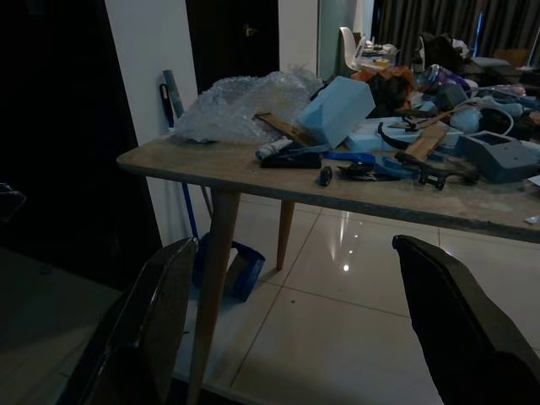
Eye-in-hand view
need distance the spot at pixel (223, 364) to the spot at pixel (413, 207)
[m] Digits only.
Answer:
0.853
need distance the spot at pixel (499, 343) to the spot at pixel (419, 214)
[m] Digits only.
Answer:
0.363
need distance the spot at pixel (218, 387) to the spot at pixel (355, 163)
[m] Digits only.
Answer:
0.789
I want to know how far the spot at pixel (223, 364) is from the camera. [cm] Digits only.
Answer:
103.2
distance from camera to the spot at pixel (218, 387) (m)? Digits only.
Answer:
0.964
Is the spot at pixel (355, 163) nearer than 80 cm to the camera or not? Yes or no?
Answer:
Yes.
